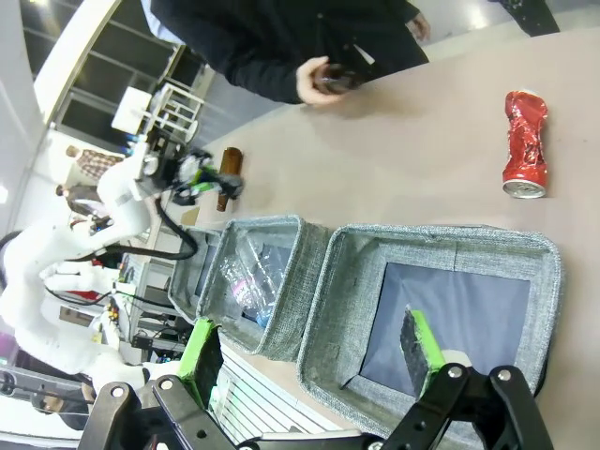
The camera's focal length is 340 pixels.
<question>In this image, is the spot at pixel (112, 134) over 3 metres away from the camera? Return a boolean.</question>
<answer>True</answer>
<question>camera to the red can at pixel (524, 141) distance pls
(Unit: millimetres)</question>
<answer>305 millimetres.</answer>
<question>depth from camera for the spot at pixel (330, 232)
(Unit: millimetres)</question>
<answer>531 millimetres.</answer>
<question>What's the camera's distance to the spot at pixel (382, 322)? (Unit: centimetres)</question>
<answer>43.2 centimetres.</answer>
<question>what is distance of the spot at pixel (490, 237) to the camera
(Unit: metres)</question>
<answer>0.283 metres.</answer>
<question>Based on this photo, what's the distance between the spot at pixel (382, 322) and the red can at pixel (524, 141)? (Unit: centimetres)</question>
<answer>28.8 centimetres.</answer>
